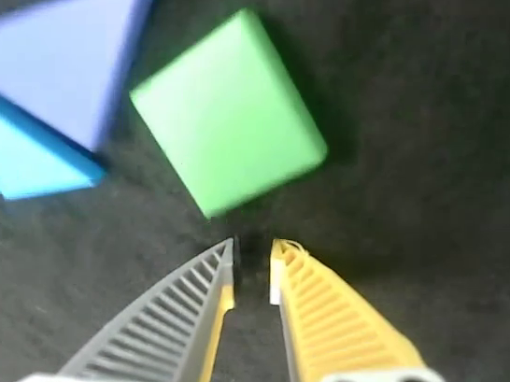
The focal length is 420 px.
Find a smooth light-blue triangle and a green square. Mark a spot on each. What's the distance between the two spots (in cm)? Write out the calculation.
Smooth light-blue triangle: at (31, 162), depth ~ 13.9 cm
Green square: at (224, 110), depth ~ 11.3 cm
Gap across the image ~ 6.6 cm
Depth gap = 13.9 - 11.3 = 2.6 cm
Distance = sqrt(gap across the image**2 + depth gap**2) = sqrt(6.6**2 + 2.6**2) = 7.1 cm
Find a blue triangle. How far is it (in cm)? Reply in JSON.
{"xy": [56, 56], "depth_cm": 12.7}
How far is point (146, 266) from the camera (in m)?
0.15
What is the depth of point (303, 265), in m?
0.11
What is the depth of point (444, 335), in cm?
12.7
